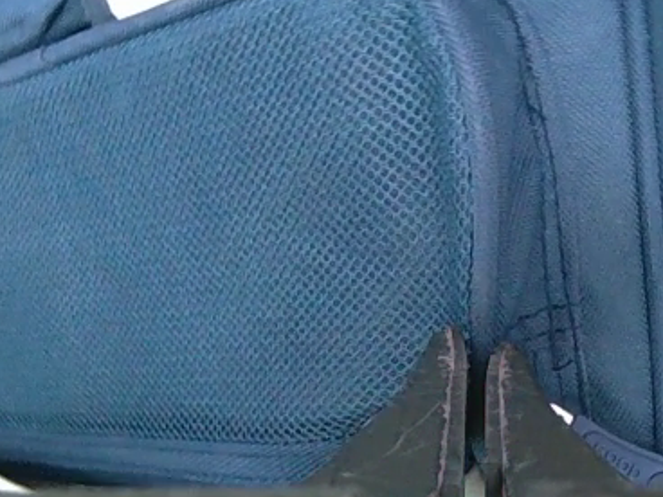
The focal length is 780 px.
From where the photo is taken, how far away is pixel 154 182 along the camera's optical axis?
189mm

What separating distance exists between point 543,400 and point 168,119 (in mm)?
113

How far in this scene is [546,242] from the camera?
155 millimetres

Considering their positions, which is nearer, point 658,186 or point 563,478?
point 563,478

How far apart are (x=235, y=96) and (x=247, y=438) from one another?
75mm

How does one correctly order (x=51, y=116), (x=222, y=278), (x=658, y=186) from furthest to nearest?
1. (x=51, y=116)
2. (x=222, y=278)
3. (x=658, y=186)

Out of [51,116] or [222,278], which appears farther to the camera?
[51,116]

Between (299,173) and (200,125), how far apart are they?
0.028 m

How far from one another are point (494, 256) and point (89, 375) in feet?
0.384

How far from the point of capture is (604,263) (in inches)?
5.98

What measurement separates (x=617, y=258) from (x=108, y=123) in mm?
120

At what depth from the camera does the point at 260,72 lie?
0.546 feet

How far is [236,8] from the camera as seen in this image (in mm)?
170

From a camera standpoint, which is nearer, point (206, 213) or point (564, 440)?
point (564, 440)

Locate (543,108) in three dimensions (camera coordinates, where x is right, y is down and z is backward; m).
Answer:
(0.044, -0.029, -0.157)

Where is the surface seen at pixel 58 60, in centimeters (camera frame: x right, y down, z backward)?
(-6.4, -4.6, -20.8)

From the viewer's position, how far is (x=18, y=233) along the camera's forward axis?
0.722 ft

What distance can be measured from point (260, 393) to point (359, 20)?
0.082 m

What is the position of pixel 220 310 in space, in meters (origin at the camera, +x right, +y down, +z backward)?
(-0.023, 0.014, -0.181)

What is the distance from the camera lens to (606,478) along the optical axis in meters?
0.079

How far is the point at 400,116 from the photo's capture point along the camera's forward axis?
14.9 centimetres

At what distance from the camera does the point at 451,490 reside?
79 mm

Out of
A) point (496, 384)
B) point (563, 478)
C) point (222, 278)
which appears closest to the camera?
point (563, 478)
